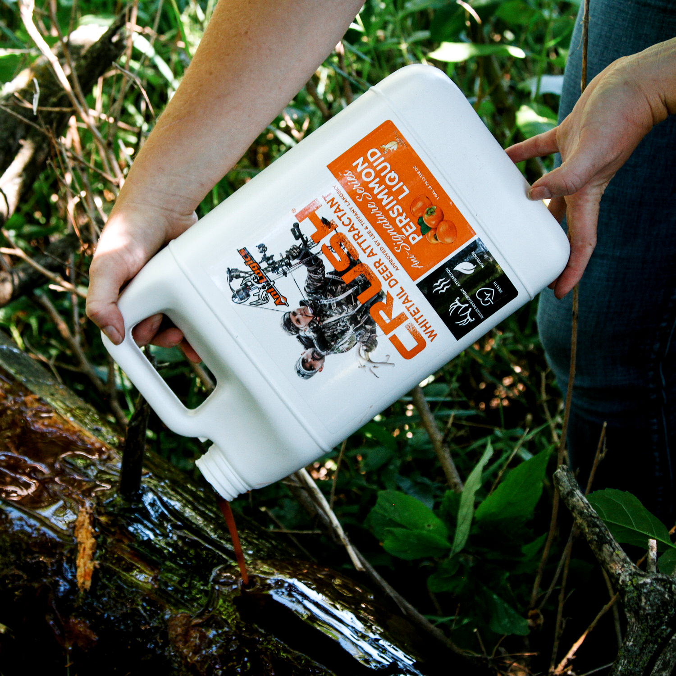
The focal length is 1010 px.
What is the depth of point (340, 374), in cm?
64.7
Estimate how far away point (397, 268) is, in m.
0.64
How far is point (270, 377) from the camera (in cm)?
64.1
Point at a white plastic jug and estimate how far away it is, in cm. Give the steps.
Pixel: (343, 278)
Edge pixels: (167, 423), (498, 146)
Apparent size = sqrt((498 - 167)^2 + (423 - 146)^2) = 432 px
True size: about 27.6 cm
Distance from the camera = focal length * true size / apparent size = 1010 * 27.6 / 432 = 64.5 cm
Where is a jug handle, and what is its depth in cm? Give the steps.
Pixel: (137, 362)
Edge pixels: (132, 280), (178, 433)
Apparent size = sqrt((178 - 132)^2 + (433 - 280)^2) = 160 px
True size: about 10.5 cm
Distance from the camera = focal length * true size / apparent size = 1010 * 10.5 / 160 = 66.3 cm
